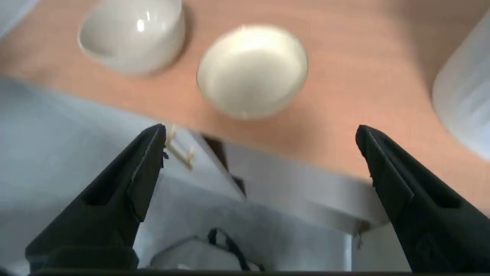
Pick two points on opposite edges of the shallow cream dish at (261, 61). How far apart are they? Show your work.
True span ≈ 14.2 cm
Opposite edges: (216, 108), (290, 33)
Span in pixels = √((290 - 216)² + (108 - 33)²) = 105 px
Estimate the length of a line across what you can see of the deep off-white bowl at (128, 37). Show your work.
True span ≈ 14.2 cm
Opposite edges: (79, 37), (184, 37)
Span in pixels = 184 - 79 = 105 px
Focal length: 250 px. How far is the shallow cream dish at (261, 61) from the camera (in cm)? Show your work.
Distance = focal length · true span / span in pixels = 250 · 14.2 / 105 = 33.8 cm
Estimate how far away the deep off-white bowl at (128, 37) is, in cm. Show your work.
Distance = focal length · true span / span in pixels = 250 · 14.2 / 105 = 33.8 cm
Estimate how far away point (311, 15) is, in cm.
39.1
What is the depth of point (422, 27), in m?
0.344
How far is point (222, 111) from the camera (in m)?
0.313
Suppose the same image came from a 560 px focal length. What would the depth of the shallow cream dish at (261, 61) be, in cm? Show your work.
Distance = focal length · true span / span in pixels = 560 · 14.2 / 105 = 75.7 cm
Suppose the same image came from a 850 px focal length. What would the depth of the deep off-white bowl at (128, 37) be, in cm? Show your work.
Distance = focal length · true span / span in pixels = 850 · 14.2 / 105 = 115.0 cm
